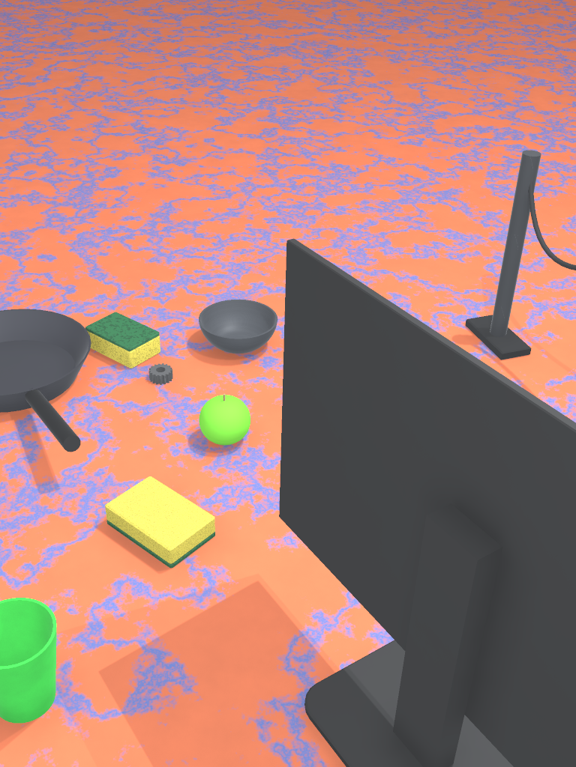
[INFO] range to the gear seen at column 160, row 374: 128 centimeters
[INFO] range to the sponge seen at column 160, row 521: 100 centimeters
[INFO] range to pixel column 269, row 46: 302 centimeters
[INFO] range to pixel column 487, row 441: 61 centimeters
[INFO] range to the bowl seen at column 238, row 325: 142 centimeters
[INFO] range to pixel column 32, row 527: 103 centimeters
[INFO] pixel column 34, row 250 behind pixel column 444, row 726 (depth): 92 centimeters
